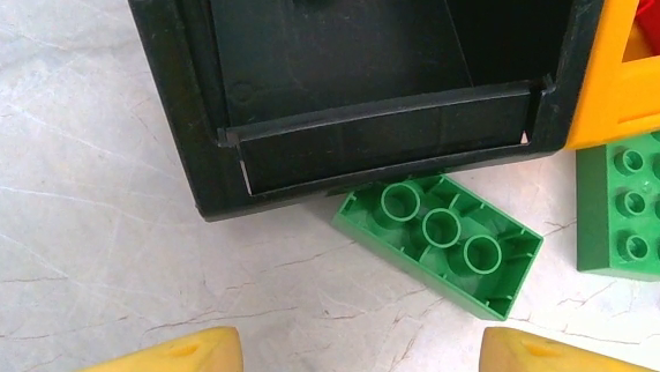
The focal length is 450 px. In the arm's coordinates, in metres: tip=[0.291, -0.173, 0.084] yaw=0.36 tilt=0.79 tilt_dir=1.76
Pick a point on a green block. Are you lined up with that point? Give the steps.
Green block: at (427, 225)
Where the gripper would land if lowered straight down: (327, 344)
Error right in the image ≈ 0.032 m
Error up in the image ≈ 0.038 m
Image right, in the arm's axes = (cos(yaw), sin(yaw)) = (cos(0.36), sin(0.36)) = (0.936, 0.352)
Image up, in the arm's axes = (-sin(yaw), cos(yaw)) = (-0.352, 0.936)
Move = error right × image right + error up × image up = 0.032 × (0.936, 0.352) + 0.038 × (-0.352, 0.936) = (0.017, 0.047) m
Goal = tip + move = (0.291, -0.173) + (0.017, 0.047) = (0.308, -0.126) m
Length of the move = √(0.017² + 0.047²) = 0.050 m
Lined up (within 0.02 m)? 0.050 ≥ 0.02, so no
